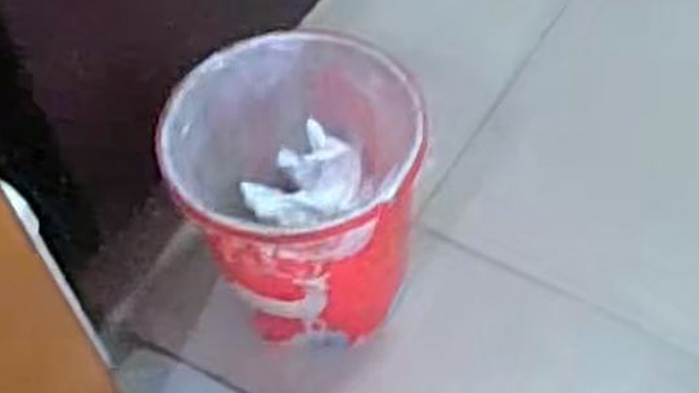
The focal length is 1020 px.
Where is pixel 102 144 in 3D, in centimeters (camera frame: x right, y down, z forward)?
(-22.3, -4.7, 94.3)

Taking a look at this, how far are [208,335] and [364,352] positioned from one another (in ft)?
0.541

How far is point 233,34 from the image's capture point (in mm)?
1035

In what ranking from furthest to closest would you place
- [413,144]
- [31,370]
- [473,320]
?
[473,320] > [413,144] > [31,370]

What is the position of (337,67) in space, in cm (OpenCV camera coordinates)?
(-1.2, -12.8, 102.0)

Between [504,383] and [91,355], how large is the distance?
0.399m

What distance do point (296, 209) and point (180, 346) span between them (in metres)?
0.186

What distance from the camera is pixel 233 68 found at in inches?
39.48

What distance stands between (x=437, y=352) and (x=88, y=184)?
0.380 m

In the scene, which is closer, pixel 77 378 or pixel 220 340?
pixel 77 378

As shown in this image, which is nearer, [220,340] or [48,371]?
[48,371]

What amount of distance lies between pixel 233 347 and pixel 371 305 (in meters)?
0.151

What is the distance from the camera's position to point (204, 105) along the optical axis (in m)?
0.994

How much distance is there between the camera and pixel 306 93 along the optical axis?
1.038 metres

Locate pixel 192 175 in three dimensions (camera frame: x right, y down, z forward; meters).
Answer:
(-0.154, -0.021, 1.017)

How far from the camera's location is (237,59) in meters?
1.006

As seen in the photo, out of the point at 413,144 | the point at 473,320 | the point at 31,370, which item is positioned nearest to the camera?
the point at 31,370

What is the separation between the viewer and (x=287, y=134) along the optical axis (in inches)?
42.07

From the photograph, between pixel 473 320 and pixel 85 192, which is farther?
pixel 473 320

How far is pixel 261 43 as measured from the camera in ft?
3.323

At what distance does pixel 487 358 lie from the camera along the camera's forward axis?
40.59 inches

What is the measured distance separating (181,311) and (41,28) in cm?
37.6

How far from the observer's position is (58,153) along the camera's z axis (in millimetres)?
888
